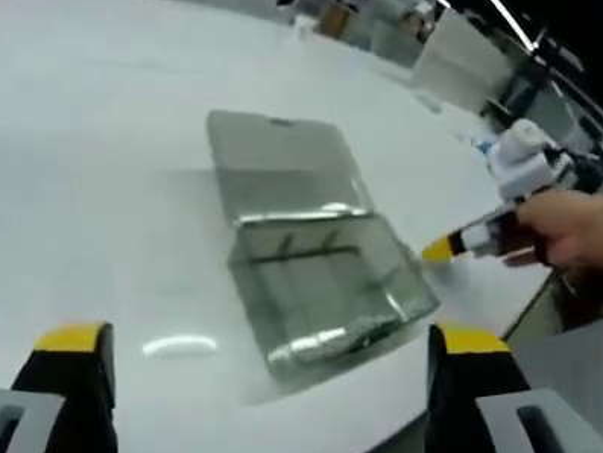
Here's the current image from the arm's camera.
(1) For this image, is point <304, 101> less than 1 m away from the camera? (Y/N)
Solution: Y.
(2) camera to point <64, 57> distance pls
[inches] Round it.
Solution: 14 in.
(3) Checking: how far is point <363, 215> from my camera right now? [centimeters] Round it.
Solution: 32 cm.
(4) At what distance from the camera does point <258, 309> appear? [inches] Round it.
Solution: 10 in.
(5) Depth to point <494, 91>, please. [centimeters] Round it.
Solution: 144 cm.
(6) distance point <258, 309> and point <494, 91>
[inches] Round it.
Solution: 71 in.
